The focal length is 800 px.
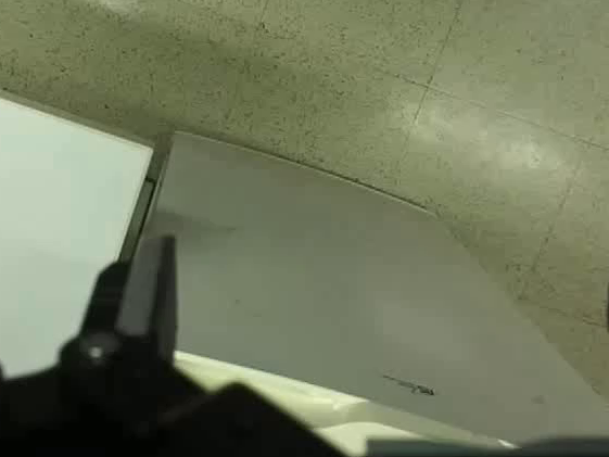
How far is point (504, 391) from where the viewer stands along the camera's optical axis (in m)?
0.713

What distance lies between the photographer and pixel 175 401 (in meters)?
0.101

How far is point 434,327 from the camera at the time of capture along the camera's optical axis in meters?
0.824

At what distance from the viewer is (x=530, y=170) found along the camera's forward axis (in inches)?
59.23

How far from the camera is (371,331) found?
74.2cm

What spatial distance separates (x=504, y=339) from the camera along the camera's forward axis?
2.842 feet

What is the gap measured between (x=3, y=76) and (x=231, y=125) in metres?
0.415

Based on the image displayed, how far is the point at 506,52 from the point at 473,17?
0.087m

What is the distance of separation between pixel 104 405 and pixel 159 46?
134.0cm

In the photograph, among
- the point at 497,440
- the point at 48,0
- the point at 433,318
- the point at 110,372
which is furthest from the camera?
the point at 48,0

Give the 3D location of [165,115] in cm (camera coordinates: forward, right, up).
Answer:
(141.7, -25.2, 20.4)

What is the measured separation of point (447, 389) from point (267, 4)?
0.892m

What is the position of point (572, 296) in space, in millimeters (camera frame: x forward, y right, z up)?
(1588, 514, -130)

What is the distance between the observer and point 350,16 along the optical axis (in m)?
1.391

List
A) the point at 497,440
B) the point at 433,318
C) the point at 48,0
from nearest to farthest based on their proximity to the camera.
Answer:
the point at 497,440, the point at 433,318, the point at 48,0

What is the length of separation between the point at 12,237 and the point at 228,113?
78.7 centimetres

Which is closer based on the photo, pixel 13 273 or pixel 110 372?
pixel 110 372

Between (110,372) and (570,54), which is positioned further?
(570,54)

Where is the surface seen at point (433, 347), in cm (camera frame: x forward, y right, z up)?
(76.3, 11.9, -11.1)

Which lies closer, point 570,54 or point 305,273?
point 305,273

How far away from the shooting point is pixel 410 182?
1494mm

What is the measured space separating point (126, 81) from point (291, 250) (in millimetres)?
638

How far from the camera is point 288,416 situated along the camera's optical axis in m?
0.097
